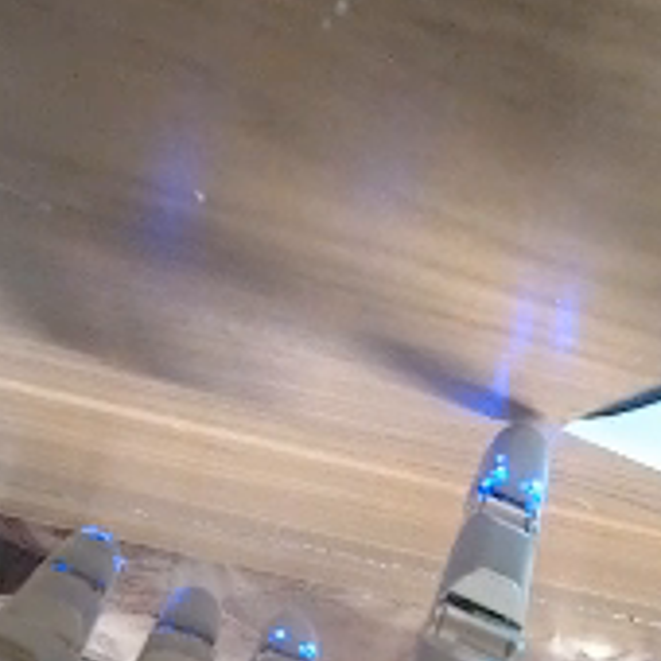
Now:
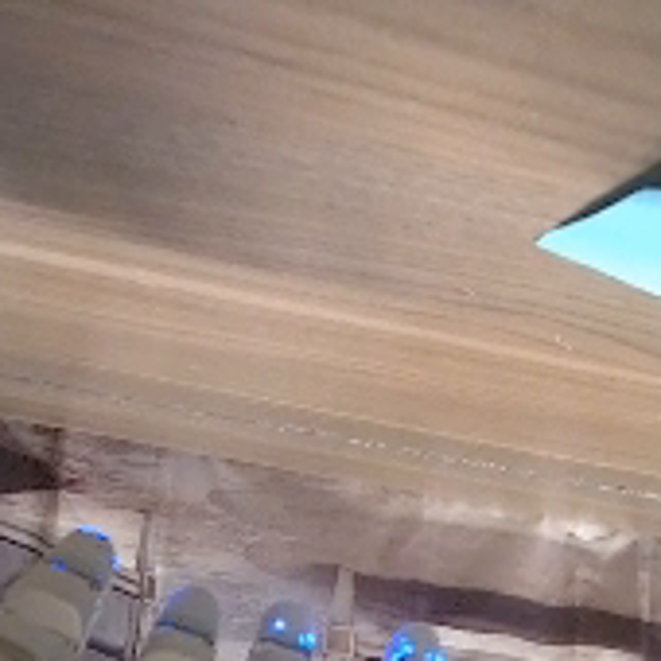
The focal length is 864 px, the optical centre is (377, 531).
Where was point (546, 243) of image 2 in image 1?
[570, 428]
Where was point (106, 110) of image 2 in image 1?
[163, 305]
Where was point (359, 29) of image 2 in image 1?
[406, 267]
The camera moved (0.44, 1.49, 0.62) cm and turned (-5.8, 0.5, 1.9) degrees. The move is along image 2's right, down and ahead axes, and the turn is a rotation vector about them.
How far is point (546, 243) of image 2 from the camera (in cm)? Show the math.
In image 1: (570, 428)
Lens distortion: small, but non-square pixels can throw off triangulation
Estimated depth ≈ 18.2 cm
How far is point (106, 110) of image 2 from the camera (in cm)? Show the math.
In image 1: (163, 305)
Lens distortion: small, but non-square pixels can throw off triangulation
Estimated depth ≈ 16.0 cm
